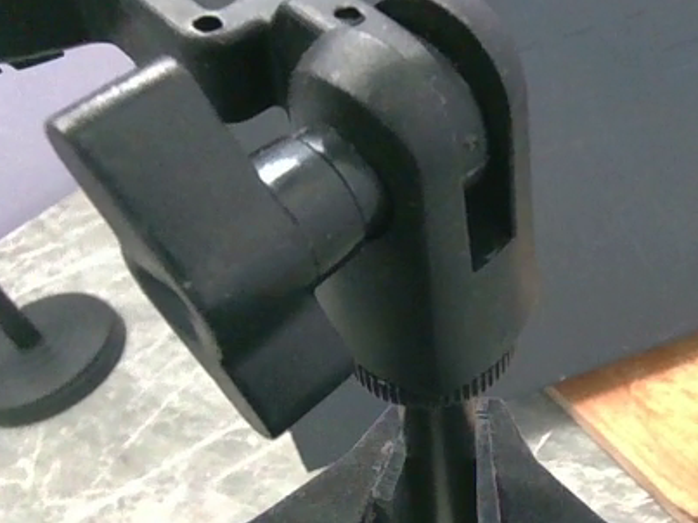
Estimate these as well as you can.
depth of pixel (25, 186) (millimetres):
733
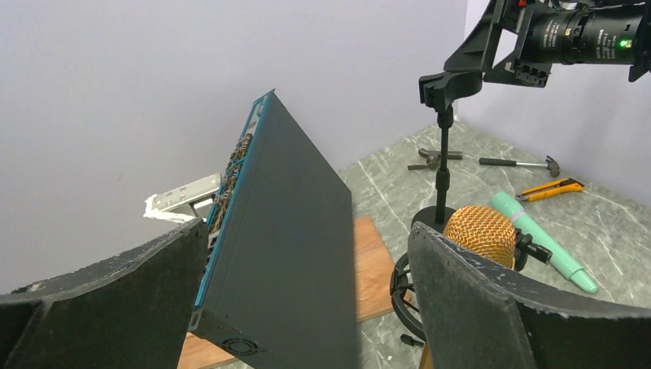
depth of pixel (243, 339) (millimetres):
343
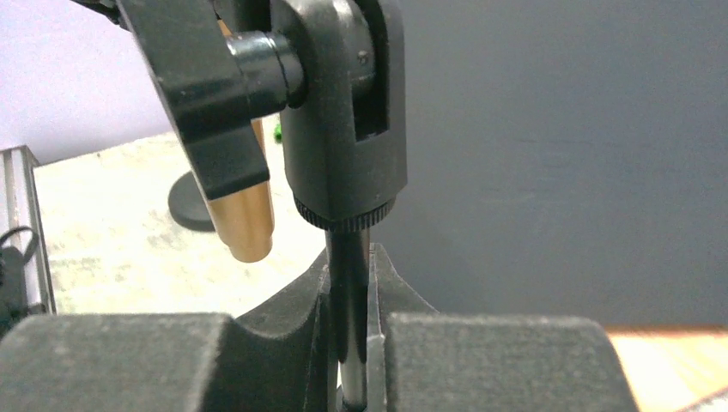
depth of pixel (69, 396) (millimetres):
30
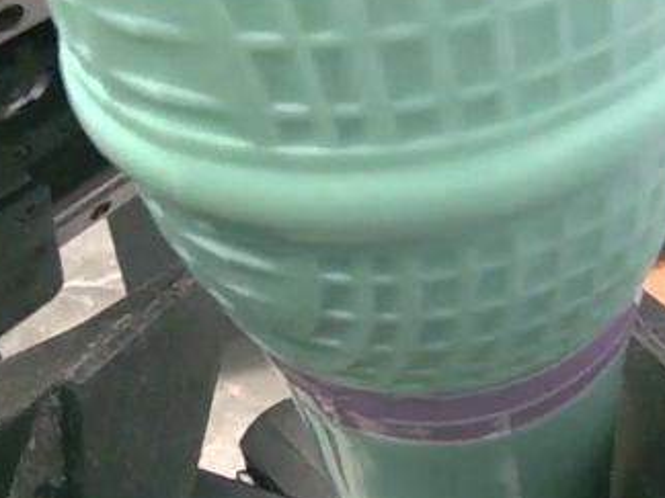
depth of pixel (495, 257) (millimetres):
67
